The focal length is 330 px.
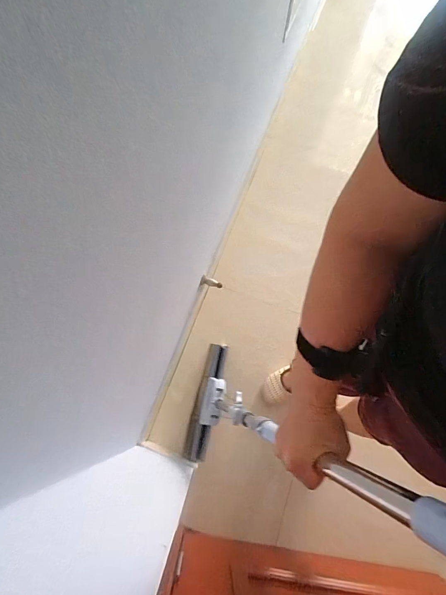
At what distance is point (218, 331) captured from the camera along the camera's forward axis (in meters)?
1.173

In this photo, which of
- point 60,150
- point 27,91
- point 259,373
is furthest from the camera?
point 259,373

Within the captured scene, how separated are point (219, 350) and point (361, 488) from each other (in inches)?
32.97

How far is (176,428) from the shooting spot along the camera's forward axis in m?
1.059

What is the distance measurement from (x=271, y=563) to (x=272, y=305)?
0.777m

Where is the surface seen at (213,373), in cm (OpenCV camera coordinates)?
(-3.1, 26.1, 111.0)

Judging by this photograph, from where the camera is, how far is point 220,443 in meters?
1.197

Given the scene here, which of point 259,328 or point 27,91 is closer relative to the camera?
point 27,91

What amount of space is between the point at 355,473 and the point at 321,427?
0.205 ft

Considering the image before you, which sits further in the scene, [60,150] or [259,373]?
[259,373]

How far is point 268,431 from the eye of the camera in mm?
528

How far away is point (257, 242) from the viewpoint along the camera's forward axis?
1.305m

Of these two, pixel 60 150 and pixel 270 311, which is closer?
pixel 60 150

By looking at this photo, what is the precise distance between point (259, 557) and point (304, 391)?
2.322ft

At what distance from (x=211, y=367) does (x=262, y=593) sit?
0.593m

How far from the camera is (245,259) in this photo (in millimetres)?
1286

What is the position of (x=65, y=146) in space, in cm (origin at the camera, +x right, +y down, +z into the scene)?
(-36.9, -35.1, 77.7)

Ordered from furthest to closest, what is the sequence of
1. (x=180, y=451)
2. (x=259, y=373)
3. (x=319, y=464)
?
1. (x=259, y=373)
2. (x=180, y=451)
3. (x=319, y=464)

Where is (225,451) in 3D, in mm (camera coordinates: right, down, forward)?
(10, 565, 1188)

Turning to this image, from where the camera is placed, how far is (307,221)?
1.316 m

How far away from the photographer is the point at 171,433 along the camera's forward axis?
3.443ft

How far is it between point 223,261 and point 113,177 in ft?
1.709

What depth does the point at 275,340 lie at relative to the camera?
3.915ft
